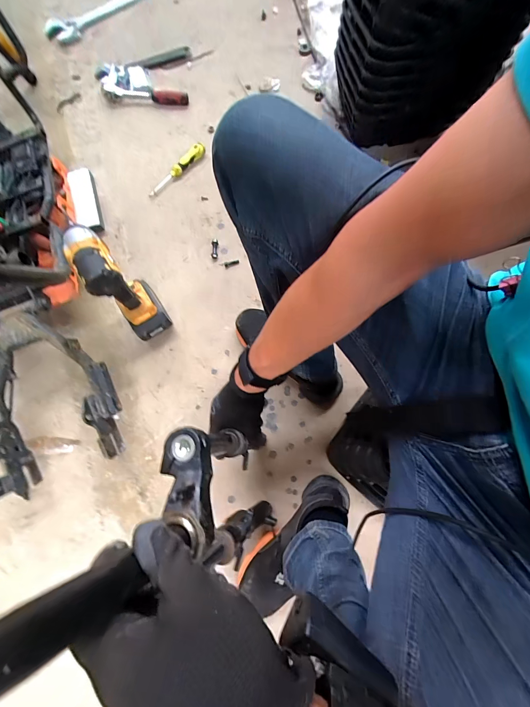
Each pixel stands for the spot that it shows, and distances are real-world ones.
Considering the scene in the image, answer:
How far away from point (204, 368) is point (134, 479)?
0.272 meters

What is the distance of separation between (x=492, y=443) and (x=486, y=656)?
0.523ft

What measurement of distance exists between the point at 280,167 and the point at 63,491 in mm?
728

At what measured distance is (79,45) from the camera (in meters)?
0.971

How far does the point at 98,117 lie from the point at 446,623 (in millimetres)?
1295

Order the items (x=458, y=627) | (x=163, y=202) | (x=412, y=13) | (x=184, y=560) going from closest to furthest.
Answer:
(x=184, y=560)
(x=458, y=627)
(x=412, y=13)
(x=163, y=202)

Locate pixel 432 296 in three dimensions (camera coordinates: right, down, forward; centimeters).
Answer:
(16.9, -5.7, 30.4)

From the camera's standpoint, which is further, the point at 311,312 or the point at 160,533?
the point at 311,312

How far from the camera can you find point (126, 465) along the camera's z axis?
63.9 centimetres

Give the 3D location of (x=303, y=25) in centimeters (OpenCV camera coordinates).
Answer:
(12.9, -109.7, 100.2)

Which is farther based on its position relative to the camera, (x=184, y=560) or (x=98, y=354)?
(x=98, y=354)

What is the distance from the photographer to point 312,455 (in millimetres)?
628

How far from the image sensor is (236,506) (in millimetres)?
609

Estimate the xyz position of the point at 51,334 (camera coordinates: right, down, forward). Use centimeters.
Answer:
(-41.4, -3.8, 58.3)

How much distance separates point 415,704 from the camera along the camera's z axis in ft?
0.721

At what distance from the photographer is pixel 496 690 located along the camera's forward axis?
0.216 m

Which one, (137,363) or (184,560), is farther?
(137,363)

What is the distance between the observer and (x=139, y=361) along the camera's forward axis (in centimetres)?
69.8

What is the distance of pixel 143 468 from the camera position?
0.636 meters

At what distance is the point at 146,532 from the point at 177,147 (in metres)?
1.012

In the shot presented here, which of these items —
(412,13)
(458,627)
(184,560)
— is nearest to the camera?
(184,560)

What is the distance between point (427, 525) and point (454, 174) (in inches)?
12.08

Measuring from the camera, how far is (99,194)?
812 mm
